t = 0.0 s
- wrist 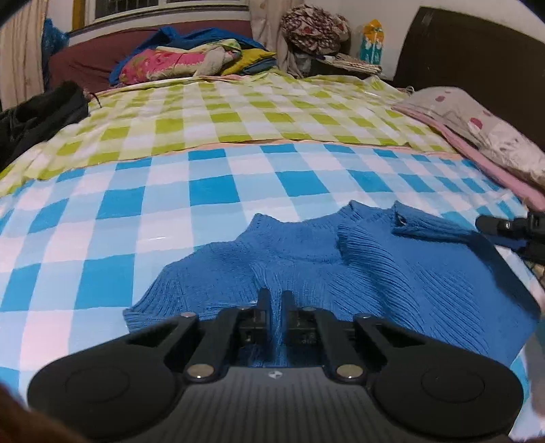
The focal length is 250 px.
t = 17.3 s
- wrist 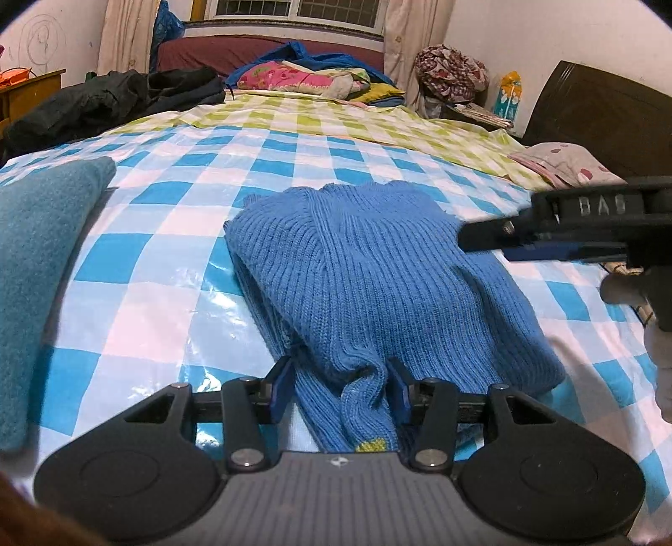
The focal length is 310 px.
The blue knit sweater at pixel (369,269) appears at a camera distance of 15.8 centimetres.
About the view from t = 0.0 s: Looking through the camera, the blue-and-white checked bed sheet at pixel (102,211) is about 24.1 centimetres away.
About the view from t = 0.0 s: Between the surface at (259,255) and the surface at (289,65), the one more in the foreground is the surface at (259,255).
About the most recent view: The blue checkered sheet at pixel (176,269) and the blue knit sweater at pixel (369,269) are 13.8 centimetres apart.
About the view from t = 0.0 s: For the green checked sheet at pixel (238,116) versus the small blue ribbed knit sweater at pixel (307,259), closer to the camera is the small blue ribbed knit sweater.
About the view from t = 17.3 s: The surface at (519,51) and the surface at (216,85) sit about 183.1 centimetres from each other.
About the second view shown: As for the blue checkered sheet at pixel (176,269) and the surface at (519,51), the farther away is the surface at (519,51).
